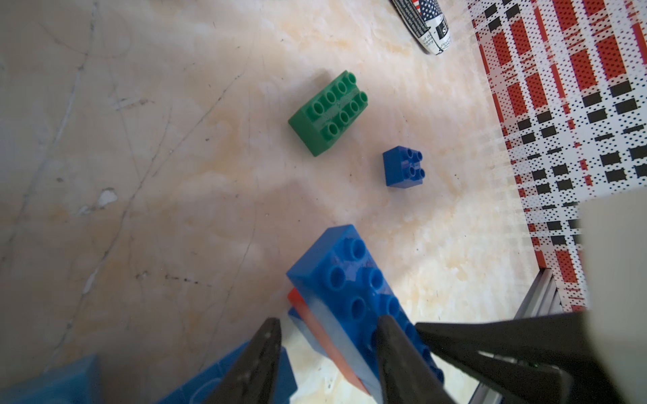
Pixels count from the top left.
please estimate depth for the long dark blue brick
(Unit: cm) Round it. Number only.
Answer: 10
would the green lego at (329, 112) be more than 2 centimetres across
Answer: Yep
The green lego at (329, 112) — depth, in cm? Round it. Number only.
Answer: 16
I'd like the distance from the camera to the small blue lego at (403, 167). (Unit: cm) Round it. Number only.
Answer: 21
